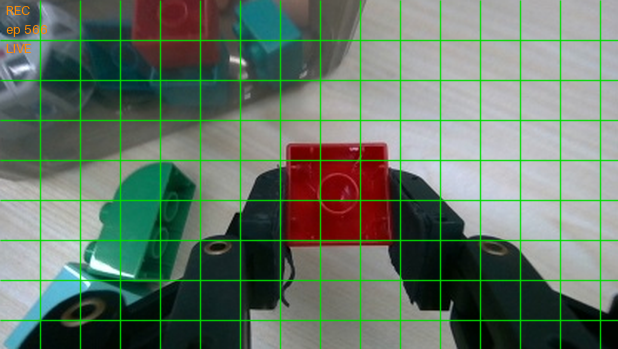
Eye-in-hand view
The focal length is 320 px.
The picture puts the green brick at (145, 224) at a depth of 12.5 cm.
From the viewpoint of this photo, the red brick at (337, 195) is 9.8 cm away.
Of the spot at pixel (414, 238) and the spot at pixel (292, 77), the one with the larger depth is the spot at pixel (292, 77).
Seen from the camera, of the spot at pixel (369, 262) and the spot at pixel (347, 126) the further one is the spot at pixel (347, 126).
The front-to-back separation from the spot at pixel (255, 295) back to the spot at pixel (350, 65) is 11.1 cm.
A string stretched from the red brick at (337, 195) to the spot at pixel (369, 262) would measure 6.6 cm.
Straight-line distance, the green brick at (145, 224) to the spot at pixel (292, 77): 10.2 cm.
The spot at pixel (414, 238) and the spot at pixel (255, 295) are 4.0 cm apart.
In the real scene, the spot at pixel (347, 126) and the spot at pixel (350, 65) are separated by 4.0 cm, point to point.
